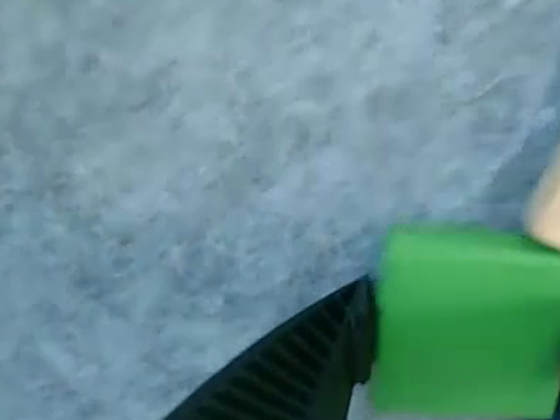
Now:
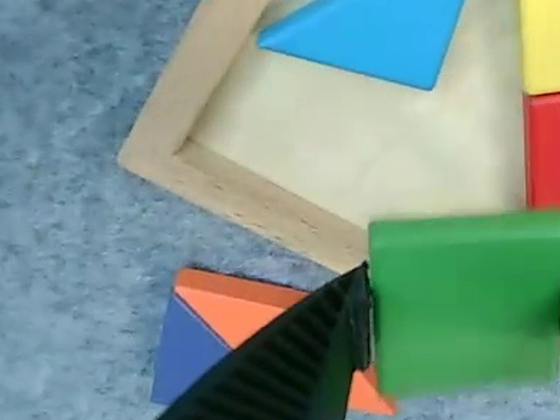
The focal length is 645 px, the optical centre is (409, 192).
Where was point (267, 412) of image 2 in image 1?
on the gripper
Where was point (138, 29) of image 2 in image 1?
[555, 47]
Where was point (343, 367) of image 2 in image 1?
on the gripper
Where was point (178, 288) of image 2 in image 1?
out of view
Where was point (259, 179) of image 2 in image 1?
out of view
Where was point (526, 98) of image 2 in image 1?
out of view
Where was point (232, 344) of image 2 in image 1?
out of view
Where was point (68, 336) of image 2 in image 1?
out of view
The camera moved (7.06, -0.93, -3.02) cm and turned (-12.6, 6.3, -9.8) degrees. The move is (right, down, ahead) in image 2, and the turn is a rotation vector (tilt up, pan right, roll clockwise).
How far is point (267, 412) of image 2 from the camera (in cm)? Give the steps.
Same point in image 1: it moves with the camera, so can't triangulate
Depth by eye ≈ 8.9 cm
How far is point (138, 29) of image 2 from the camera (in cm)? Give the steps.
Same point in image 1: (555, 47)
Lens distortion: small
Without the rotation = (555, 47) rotated by (12.6, -6.3, 9.8) degrees = (526, -84)
Disparity in x = 526 − 138 = 388 px
Pixels from centre = 526 − 409 = 117 px
Depth = (focal length × move right − pixels from centre × move ahead) / disparity = (645 × 7.06 − 117 × (-3.02)) / 388 = (4553.7 − (-353.34)) / 388 = 4907.04 / 388 = 12.6 cm
